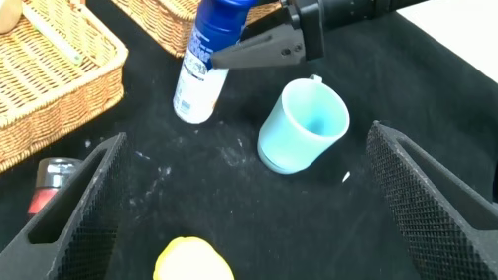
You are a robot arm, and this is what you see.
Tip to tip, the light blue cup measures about 113 millimeters.
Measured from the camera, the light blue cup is 364 millimeters away.
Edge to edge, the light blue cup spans 70 millimeters.
